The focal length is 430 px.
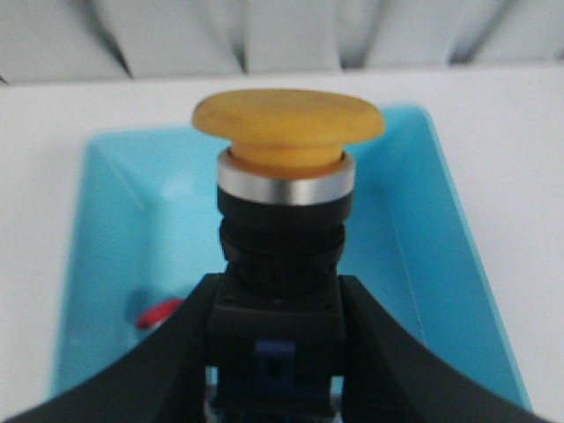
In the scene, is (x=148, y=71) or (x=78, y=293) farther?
(x=148, y=71)

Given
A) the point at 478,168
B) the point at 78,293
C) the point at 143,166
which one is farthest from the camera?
the point at 478,168

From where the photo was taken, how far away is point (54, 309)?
1.121 feet

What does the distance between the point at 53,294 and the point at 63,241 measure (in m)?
0.045

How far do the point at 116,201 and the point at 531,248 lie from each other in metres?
0.334

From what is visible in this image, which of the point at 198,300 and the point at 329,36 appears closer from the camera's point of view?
the point at 198,300

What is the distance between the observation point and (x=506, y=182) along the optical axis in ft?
1.284

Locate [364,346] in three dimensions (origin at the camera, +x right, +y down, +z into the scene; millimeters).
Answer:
(18, 30, 90)

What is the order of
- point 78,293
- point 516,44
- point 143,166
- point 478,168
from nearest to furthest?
point 78,293, point 143,166, point 478,168, point 516,44

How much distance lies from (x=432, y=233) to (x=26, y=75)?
1.324ft

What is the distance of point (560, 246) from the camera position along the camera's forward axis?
0.365m

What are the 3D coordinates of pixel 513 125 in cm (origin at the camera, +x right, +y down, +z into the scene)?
(22.4, -7.2, 41.9)

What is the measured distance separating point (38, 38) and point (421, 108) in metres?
0.328

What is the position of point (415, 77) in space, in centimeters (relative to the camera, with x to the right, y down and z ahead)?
(14.0, -12.6, 44.8)

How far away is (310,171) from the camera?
9.0cm

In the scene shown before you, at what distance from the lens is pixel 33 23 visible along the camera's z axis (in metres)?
0.364

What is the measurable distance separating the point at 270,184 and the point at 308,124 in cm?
1.4

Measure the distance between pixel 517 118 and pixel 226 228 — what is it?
41.2 centimetres

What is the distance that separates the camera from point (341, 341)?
0.299ft

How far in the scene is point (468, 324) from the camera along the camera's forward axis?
26.8 cm

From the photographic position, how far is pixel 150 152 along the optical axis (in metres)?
0.312

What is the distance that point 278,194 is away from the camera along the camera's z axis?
0.292 ft

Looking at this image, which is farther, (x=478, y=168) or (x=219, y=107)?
(x=478, y=168)
